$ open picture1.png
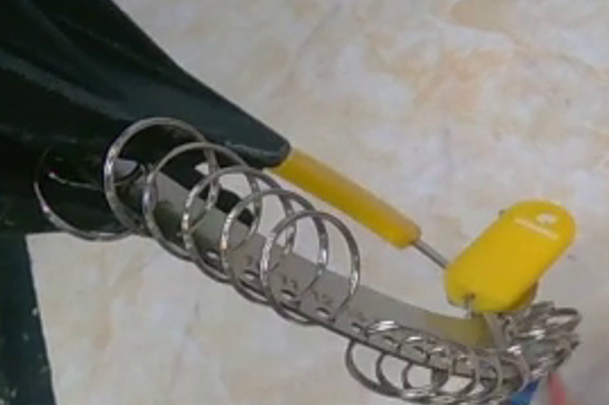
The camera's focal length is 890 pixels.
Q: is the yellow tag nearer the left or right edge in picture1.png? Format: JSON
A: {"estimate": "right"}
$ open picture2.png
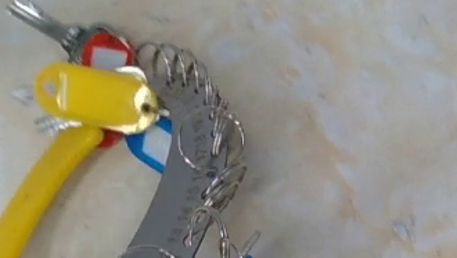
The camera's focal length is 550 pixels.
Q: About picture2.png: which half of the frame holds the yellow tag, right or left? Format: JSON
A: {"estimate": "left"}
